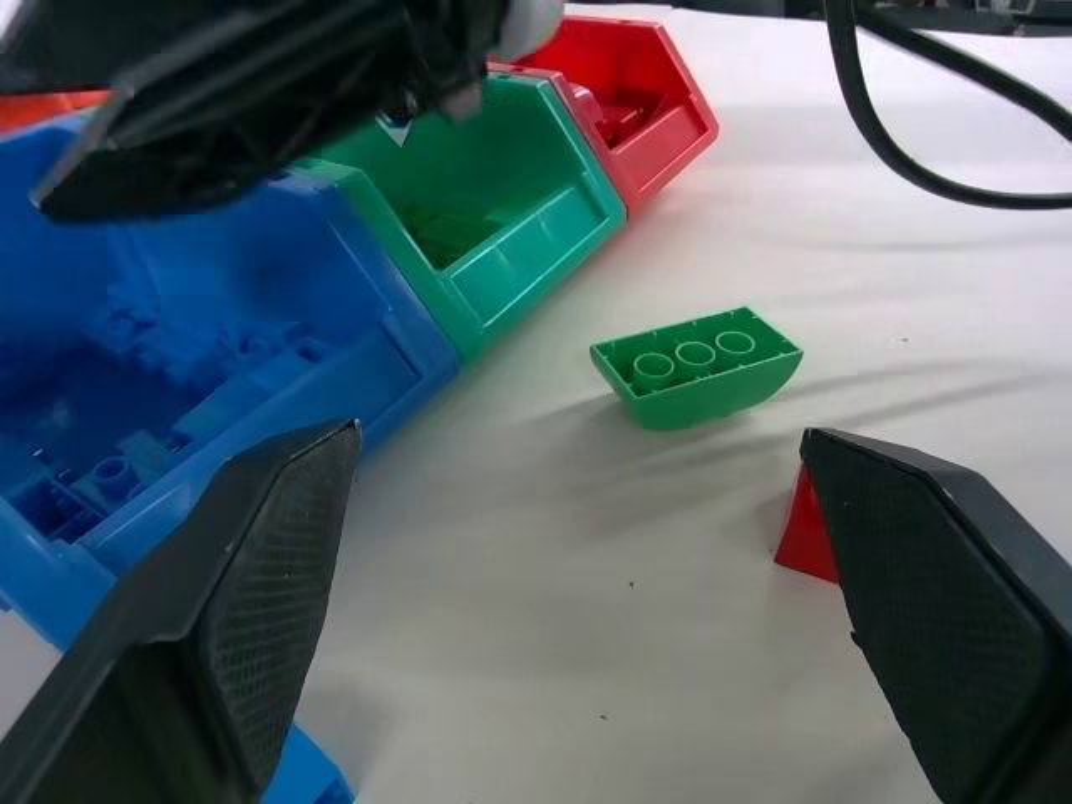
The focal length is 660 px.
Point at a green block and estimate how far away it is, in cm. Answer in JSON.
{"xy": [682, 376], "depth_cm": 20.4}
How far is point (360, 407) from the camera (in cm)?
17.5
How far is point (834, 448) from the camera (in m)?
0.10
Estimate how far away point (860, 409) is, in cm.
21.2
